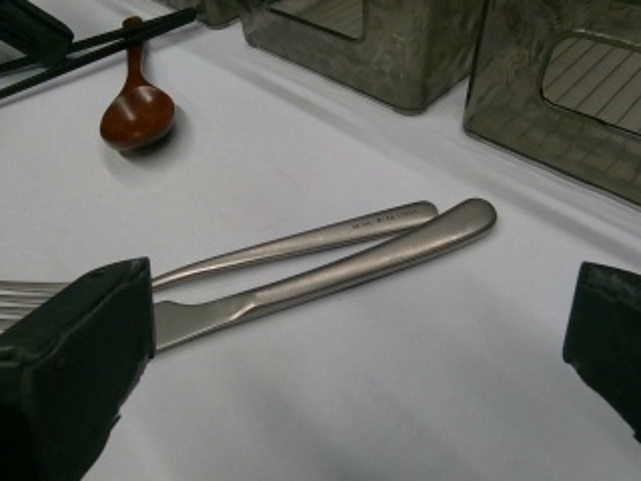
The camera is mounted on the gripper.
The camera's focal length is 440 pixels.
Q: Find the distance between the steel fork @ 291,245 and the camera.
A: 18.2 centimeters, roughly.
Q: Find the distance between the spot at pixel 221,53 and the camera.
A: 29.8 centimeters, roughly.
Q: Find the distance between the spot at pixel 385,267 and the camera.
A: 17.0 centimeters, roughly.
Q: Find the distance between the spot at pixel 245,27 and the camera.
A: 29.2 centimeters, roughly.
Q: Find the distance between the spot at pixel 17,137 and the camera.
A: 25.9 centimeters, roughly.
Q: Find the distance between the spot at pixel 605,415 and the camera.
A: 13.0 centimeters, roughly.
